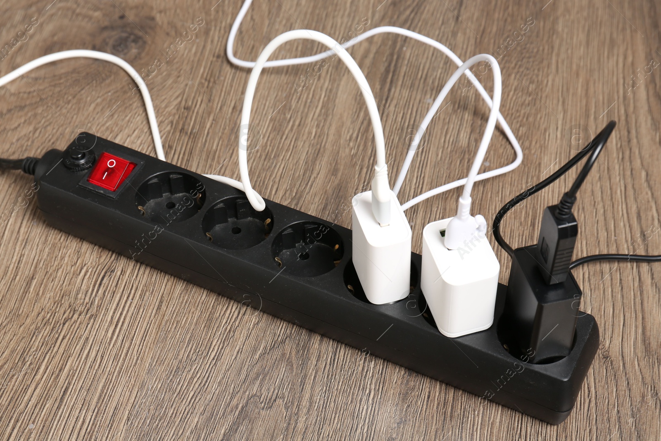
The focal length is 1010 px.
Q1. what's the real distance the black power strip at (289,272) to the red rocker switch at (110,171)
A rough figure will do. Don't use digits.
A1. One hundred thirty-three millimetres

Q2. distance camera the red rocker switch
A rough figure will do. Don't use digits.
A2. Six hundred eleven millimetres

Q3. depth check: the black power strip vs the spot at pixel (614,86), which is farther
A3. The spot at pixel (614,86)

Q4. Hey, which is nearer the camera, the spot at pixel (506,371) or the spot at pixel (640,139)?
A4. The spot at pixel (506,371)

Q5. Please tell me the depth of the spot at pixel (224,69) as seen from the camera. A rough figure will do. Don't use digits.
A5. Seven hundred eighteen millimetres

